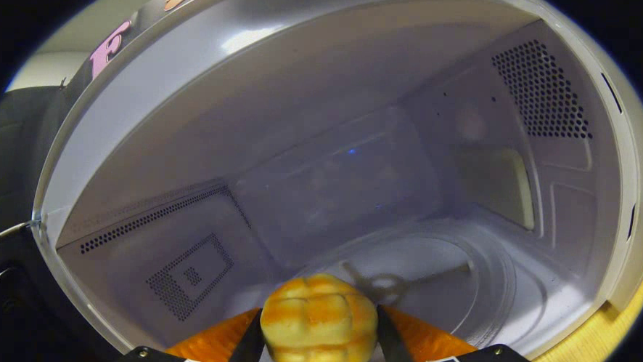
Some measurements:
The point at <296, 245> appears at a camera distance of 32.7 centimetres.
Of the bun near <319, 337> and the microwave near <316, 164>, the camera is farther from the microwave.
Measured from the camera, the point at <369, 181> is 30.5 centimetres away.
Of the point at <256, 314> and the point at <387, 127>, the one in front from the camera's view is the point at <256, 314>.
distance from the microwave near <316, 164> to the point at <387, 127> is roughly 10.5 centimetres
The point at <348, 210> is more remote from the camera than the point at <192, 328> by 16.8 centimetres.
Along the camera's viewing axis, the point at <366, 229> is 31.5 centimetres out.
